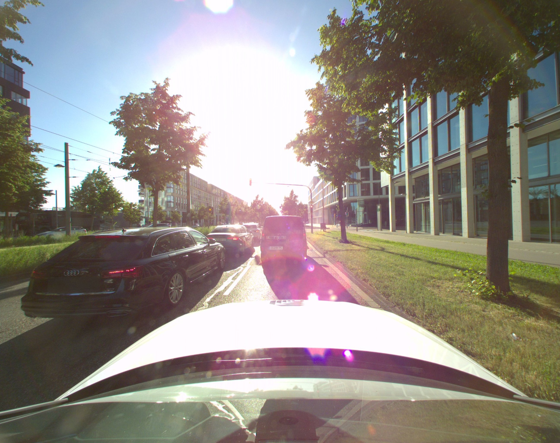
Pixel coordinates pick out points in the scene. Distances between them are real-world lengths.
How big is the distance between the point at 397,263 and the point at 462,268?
1.66 metres

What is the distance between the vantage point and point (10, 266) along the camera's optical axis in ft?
19.2

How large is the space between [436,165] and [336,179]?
13694 mm

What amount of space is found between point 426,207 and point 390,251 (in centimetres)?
1978

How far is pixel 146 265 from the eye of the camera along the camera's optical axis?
3.24 meters

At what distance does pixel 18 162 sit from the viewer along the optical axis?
49.8ft

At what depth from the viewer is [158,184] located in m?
14.0

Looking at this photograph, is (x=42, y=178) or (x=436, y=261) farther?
(x=42, y=178)

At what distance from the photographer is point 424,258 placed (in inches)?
302

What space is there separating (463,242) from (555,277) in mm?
9863

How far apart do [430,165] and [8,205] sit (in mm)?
44060

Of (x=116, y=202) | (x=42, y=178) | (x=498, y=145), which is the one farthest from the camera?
(x=42, y=178)

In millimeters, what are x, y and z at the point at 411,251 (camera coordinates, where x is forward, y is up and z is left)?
(9123, -1356, -5561)

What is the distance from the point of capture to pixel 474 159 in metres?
18.5

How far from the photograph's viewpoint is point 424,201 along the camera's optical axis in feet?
81.8

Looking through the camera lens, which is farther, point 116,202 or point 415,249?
point 116,202

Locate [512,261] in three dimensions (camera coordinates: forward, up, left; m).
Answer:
(7.40, -1.44, -8.07)

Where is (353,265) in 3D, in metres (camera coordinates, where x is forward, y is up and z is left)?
(6.37, -1.36, -2.13)

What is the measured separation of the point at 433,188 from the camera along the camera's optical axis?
67.2 feet

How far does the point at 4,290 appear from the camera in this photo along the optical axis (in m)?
4.89

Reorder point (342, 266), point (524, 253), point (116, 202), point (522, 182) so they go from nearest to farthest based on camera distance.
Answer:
point (342, 266) < point (524, 253) < point (522, 182) < point (116, 202)

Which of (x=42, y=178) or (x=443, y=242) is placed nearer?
(x=443, y=242)

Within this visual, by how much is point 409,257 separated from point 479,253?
14.7 feet
